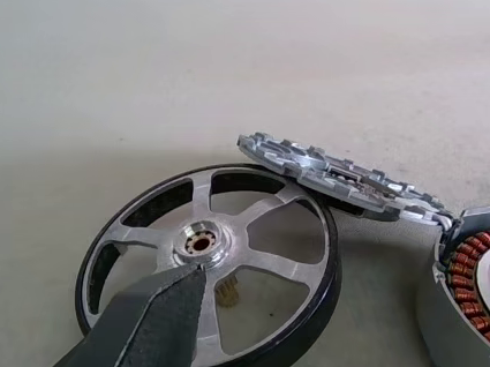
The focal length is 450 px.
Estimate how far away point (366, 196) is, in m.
0.153
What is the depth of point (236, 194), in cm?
18.1
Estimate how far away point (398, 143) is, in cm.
26.7
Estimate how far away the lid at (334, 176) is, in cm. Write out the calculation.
Actual size ~ 8.4 cm
Edge pixels: (244, 135), (448, 228)
Size in the image = sqrt((448 - 244)**2 + (228 - 135)**2) = 224 px
Depth = focal length * actual size / size in the image = 450 * 8.4 / 224 = 16.9 cm
